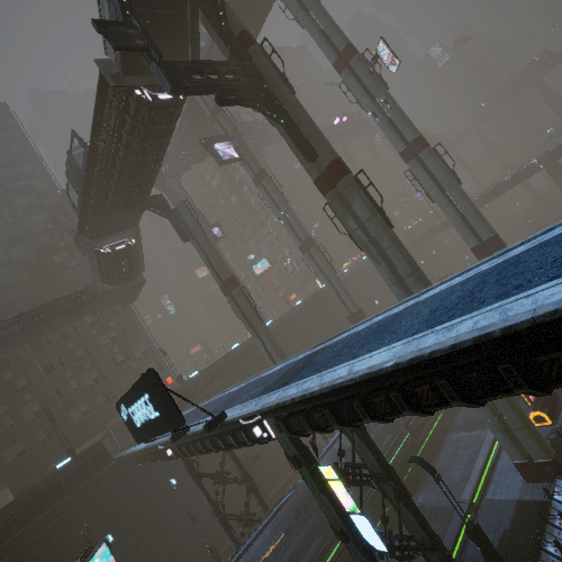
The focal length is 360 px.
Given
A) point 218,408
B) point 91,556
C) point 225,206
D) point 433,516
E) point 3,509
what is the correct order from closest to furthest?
1. point 218,408
2. point 91,556
3. point 433,516
4. point 3,509
5. point 225,206

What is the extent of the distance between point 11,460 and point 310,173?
1590 inches

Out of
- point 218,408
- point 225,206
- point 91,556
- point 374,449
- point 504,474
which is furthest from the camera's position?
point 225,206

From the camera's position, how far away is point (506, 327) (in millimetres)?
4737

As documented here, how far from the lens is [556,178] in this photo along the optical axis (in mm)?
46953

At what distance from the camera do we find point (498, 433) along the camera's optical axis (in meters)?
18.2

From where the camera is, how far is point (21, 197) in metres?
48.3

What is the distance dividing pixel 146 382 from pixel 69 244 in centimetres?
4525

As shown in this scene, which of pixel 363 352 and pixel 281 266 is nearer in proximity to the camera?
pixel 363 352

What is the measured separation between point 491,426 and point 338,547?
1123 centimetres

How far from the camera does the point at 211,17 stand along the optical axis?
62.6 feet

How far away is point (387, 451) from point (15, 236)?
49160mm

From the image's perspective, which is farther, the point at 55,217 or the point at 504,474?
the point at 55,217

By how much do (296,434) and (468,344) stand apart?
834 cm

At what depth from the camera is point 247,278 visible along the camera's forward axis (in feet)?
258

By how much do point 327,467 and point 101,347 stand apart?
39709 mm

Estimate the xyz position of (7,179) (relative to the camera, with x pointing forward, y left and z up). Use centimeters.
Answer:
(4962, 3584, 1368)

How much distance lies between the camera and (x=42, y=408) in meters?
42.4

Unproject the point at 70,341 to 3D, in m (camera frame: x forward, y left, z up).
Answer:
(45.89, 24.82, -6.90)

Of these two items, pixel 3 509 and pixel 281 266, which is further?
pixel 281 266

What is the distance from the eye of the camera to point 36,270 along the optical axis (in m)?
46.8

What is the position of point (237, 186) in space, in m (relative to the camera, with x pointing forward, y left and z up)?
(72.27, 8.44, 19.43)

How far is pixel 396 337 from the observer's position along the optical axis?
808 cm
